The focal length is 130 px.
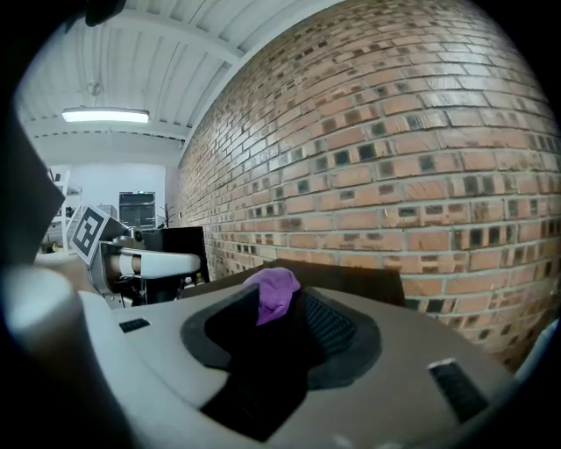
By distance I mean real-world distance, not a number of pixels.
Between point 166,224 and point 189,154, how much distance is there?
177.0 centimetres

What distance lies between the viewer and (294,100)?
0.428 metres

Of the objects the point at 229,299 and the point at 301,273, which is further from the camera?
the point at 301,273

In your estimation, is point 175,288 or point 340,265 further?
point 340,265

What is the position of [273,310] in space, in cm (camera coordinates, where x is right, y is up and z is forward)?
(-1.2, -12.5, 16.4)

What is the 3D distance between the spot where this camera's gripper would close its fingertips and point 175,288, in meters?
0.149

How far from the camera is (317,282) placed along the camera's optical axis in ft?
0.940

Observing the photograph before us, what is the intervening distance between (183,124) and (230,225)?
234.0 centimetres

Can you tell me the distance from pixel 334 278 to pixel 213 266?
3.525 ft

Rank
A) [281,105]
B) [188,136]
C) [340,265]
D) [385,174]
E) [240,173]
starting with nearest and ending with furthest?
[385,174]
[340,265]
[281,105]
[240,173]
[188,136]

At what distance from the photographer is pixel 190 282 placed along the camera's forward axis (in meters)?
0.678

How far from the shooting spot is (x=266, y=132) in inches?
21.11

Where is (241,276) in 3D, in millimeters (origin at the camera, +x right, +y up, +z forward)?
(-110, -154, 337)

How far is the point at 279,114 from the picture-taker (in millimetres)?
485

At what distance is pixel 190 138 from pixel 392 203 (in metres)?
2.382

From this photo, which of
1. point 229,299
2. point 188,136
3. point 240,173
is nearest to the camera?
point 229,299

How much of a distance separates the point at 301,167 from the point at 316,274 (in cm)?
34.4

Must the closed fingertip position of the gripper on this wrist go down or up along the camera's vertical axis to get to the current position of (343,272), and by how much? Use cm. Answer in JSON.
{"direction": "down", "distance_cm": 8.7}

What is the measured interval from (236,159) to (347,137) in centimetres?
60.2

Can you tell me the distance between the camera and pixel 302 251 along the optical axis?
45.6 cm

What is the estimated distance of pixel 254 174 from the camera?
60.3cm

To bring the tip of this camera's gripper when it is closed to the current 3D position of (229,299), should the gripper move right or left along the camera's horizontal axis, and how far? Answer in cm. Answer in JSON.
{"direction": "left", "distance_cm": 2.3}

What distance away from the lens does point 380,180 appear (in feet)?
0.939

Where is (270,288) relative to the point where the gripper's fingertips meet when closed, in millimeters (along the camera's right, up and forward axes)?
(-10, -49, 80)

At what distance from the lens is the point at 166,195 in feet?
8.855

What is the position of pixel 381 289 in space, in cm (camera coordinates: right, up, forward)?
(19.7, -13.7, 20.6)

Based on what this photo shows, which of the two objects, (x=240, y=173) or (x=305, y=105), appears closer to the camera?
(x=305, y=105)
